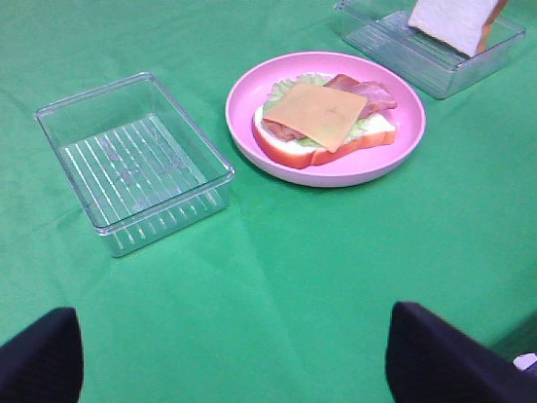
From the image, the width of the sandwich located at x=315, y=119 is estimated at 16 cm.
